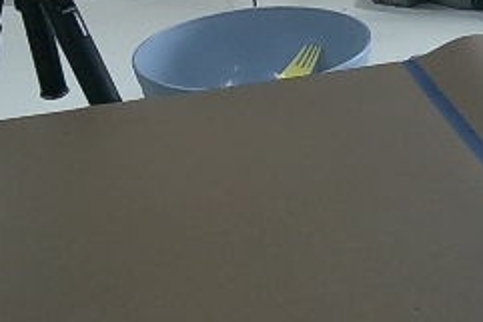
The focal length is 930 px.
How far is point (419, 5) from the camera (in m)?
1.10
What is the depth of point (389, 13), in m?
1.08
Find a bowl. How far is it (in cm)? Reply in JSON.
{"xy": [231, 49], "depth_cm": 83.5}
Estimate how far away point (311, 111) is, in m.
0.62
